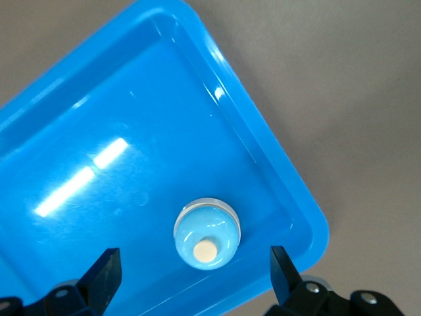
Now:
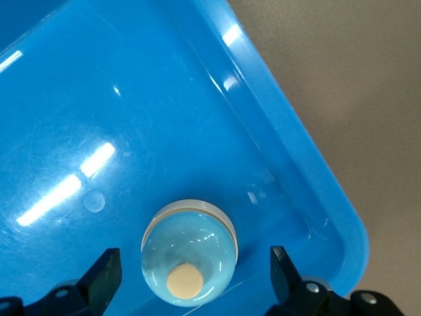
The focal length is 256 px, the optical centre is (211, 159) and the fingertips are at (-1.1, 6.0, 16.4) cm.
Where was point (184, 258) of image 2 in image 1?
[204, 236]
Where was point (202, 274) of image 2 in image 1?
[216, 247]
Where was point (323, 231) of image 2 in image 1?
[299, 221]
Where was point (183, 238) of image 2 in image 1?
[203, 224]
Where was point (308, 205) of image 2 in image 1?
[288, 202]
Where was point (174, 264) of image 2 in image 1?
[198, 241]
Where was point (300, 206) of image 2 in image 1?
[283, 202]
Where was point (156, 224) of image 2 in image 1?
[185, 214]
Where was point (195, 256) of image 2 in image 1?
[211, 235]
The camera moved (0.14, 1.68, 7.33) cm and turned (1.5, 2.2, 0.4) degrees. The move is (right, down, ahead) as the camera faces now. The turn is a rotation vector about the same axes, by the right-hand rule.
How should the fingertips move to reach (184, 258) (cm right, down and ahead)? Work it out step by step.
Same point in image 1: (204, 236)
Lens distortion: small
Without the rotation = (204, 236) rotated by (-1.5, -2.2, -0.4) degrees = (195, 244)
Disparity in y = 244 - 258 = -14 px
Pixels from centre = 244 - 159 = 85 px
Depth = (focal length × move down - pixels from centre × move ahead) / disparity = (256 × 1.68 - 85 × 7.33) / (-14) = (430.08 - 623.05) / (-14) = -192.97 / (-14) = 13.8 cm
Right of the camera = (x - centre x) × depth / focal length = (184 - 211) × 13.8 / 256 = -1.5 cm
Down from the camera = (y - centre y) × depth / focal length = (258 - 159) × 13.8 / 256 = 5.3 cm
Offset = (right, down, depth) - fingertips = (-1.5, 5.3, 13.8) - (-1.1, 6.0, 16.4) = (-0.4, -0.7, -2.6) cm
Between the fingers? yes
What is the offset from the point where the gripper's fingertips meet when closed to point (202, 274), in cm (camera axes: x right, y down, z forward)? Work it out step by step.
Same point in image 1: (216, 247)
Lens distortion: small
Without the rotation = (216, 247) rotated by (-1.5, -2.2, -0.4) degrees = (207, 255)
Disparity in y = 255 - 274 = -19 px
Pixels from centre = 255 - 159 = 96 px
Depth = (focal length × move down - pixels from centre × move ahead) / disparity = (256 × 1.68 - 96 × 7.33) / (-19) = (430.08 - 703.68) / (-19) = -273.6 / (-19) = 14.4 cm
Right of the camera ≈ -0.6 cm
Down from the camera ≈ 6.6 cm
Offset = (right, down, depth) - fingertips = (-0.6, 6.6, 14.4) - (-1.1, 6.0, 16.4) = (0.5, 0.6, -2.0) cm
Between the fingers? yes
